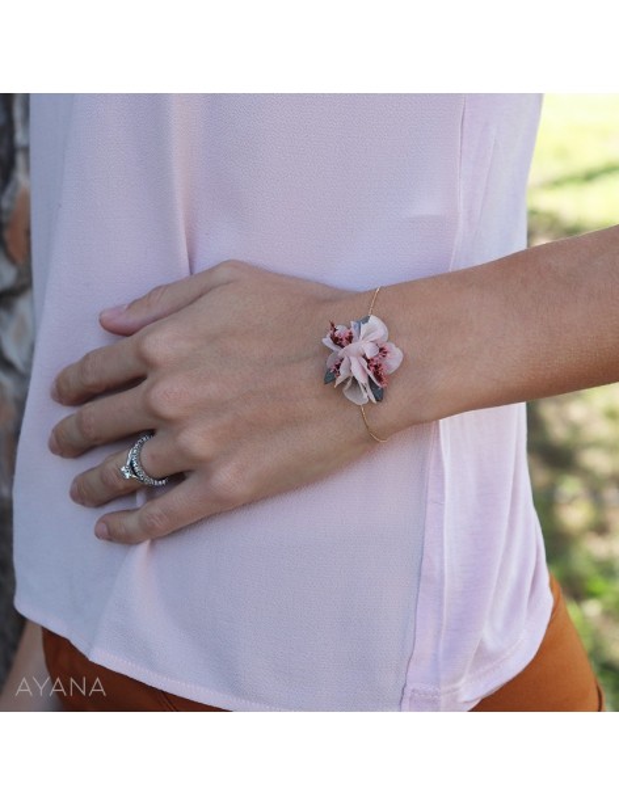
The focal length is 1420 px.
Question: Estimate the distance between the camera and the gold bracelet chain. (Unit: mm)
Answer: 518 millimetres

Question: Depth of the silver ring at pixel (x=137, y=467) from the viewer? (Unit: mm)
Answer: 553 millimetres

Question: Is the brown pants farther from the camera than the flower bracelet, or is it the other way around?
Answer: the brown pants

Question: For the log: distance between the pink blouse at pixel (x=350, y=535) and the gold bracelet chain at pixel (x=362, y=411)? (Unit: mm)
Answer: 48 millimetres

